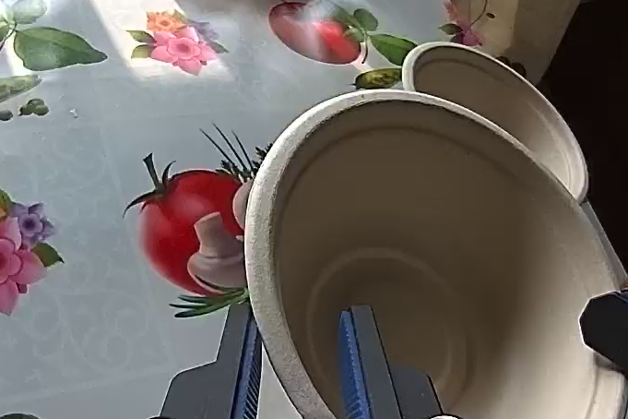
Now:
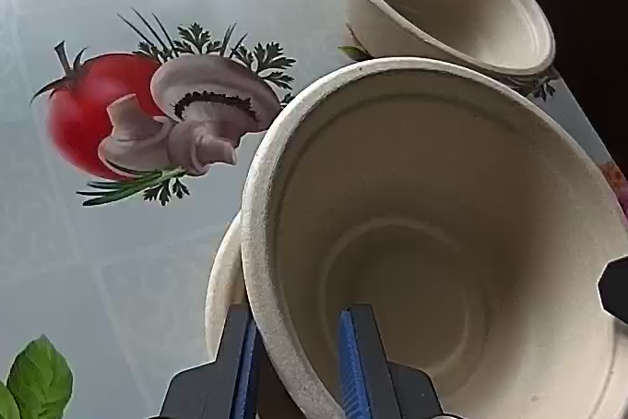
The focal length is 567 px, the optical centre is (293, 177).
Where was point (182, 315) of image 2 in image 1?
out of view
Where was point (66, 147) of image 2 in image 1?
[158, 260]
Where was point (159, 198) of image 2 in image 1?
hidden
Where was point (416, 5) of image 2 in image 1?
hidden
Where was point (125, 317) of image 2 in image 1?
out of view
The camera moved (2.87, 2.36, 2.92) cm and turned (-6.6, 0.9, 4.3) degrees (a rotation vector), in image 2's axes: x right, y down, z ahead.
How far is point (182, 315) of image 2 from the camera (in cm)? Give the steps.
In image 1: out of view, so can't triangulate
Depth by eye ≈ 18.7 cm
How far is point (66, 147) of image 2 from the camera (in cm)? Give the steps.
In image 1: (158, 260)
Lens distortion: too large to triangulate
Depth by eye ≈ 20.6 cm
